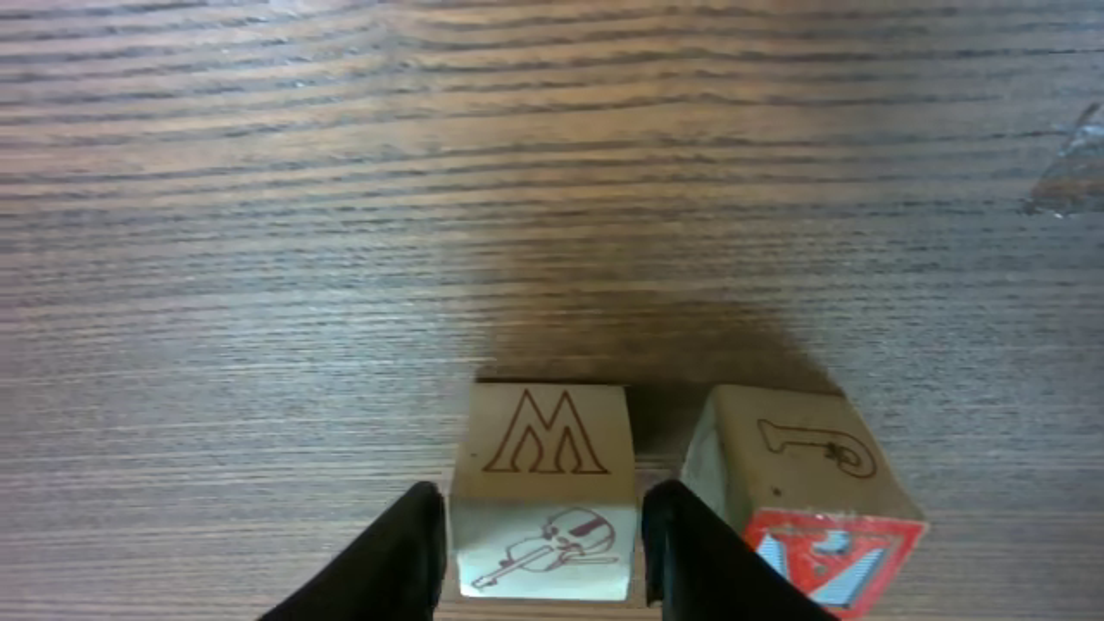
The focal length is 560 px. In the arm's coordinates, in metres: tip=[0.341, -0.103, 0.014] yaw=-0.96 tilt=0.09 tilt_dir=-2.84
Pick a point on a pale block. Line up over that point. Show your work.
Pale block: pixel (542, 499)
Going straight down, the gripper lands at: (549, 509)
Offset right in the picture: about -0.001 m
Offset up in the picture: about 0.006 m
Picture right, in the arm's axes = (cos(yaw), sin(yaw)) = (cos(-0.96), sin(-0.96)) = (0.574, -0.819)
Picture up, in the arm's axes = (-sin(yaw), cos(yaw)) = (0.819, 0.574)
Move = offset right * picture right + offset up * picture up = -0.001 * (0.574, -0.819) + 0.006 * (0.819, 0.574) = (0.004, 0.004) m
New position = tip + move = (0.341, -0.103) + (0.004, 0.004) = (0.345, -0.099) m
Length of the move = sqrt(0.004^2 + 0.004^2) = 0.006 m
Lined up already (within 0.02 m)? 0.006 < 0.02, so yes
